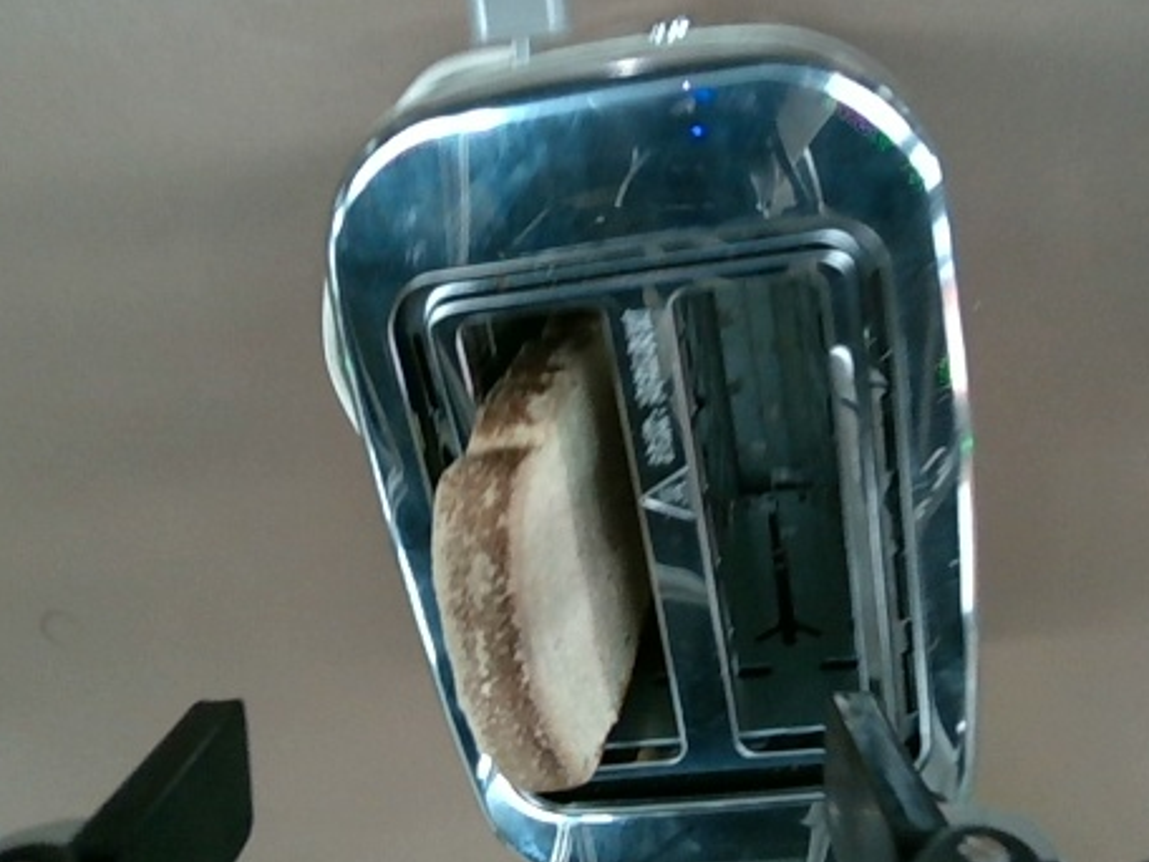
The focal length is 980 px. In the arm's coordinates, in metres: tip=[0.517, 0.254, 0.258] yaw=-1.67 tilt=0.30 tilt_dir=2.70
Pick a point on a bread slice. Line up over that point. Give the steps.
Bread slice: at (537, 538)
Spot straight below the gripper: (603, 451)
Gap right in the image ≈ -0.013 m
Gap up in the image ≈ -0.005 m
Image right, in the arm's axes = (cos(yaw), sin(yaw)) = (cos(-1.67), sin(-1.67)) = (-0.099, -0.995)
Image up, in the arm's axes = (-sin(yaw), cos(yaw)) = (0.995, -0.099)
Move = gap right × image right + gap up × image up = -0.013 × (-0.099, -0.995) + (-0.005) × (0.995, -0.099) = (-0.004, 0.013) m
Goal = tip + move = (0.517, 0.254) + (-0.004, 0.013) = (0.513, 0.267) m
Length of the move = √((-0.004)² + 0.013²) = 0.014 m
Lined up before moving (within 0.02 m)? 0.014 < 0.02, so yes
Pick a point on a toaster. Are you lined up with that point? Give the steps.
Toaster: at (724, 192)
Spot straight below the gripper: (603, 451)
Gap right in the image ≈ 0.029 m
Gap up in the image ≈ 0.070 m
Image right, in the arm's axes = (cos(yaw), sin(yaw)) = (cos(-1.67), sin(-1.67)) = (-0.099, -0.995)
Image up, in the arm's axes = (-sin(yaw), cos(yaw)) = (0.995, -0.099)
Move = gap right × image right + gap up × image up = 0.029 × (-0.099, -0.995) + 0.070 × (0.995, -0.099) = (0.067, -0.036) m
Goal = tip + move = (0.517, 0.254) + (0.067, -0.036) = (0.584, 0.218) m
Length of the move = √(0.067² + (-0.036)²) = 0.076 m
Lined up (within 0.02 m)? 0.076 ≥ 0.02, so no
